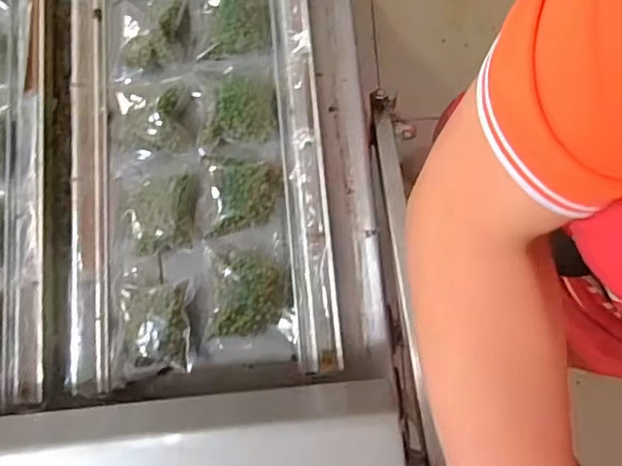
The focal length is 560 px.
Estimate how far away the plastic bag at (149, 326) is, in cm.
53.0
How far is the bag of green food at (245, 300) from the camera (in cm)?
53.7
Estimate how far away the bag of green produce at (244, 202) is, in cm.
55.9
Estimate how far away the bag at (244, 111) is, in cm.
57.3
